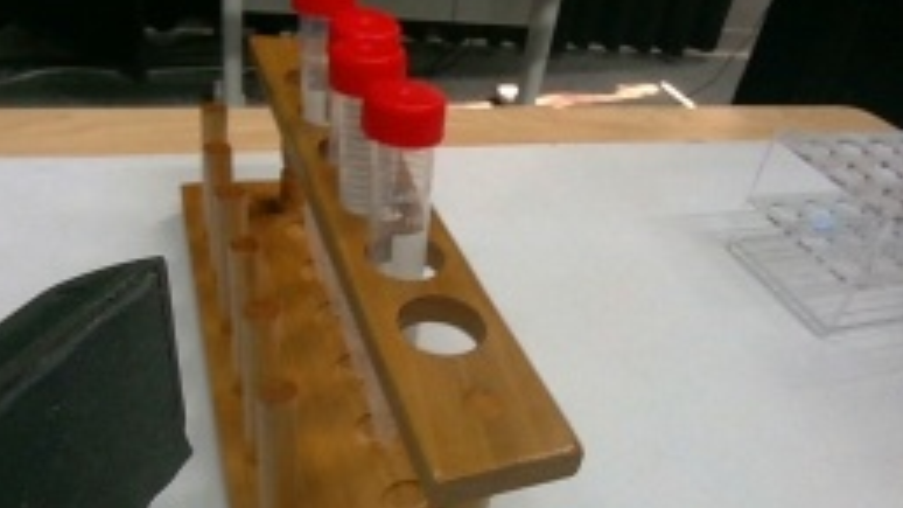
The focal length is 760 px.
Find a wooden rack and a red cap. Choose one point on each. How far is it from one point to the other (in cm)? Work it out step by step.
Wooden rack: at (372, 460), depth ~ 24.0 cm
Red cap: at (404, 106), depth ~ 18.3 cm
Offset across the image ~ 10.1 cm
Depth offset = 24.0 - 18.3 = 5.7 cm
Distance = sqrt(offset across the image**2 + depth offset**2) = sqrt(10.1**2 + 5.7**2) = 11.6 cm
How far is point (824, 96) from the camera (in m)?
1.550
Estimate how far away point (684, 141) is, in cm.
58.5
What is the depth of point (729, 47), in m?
2.832
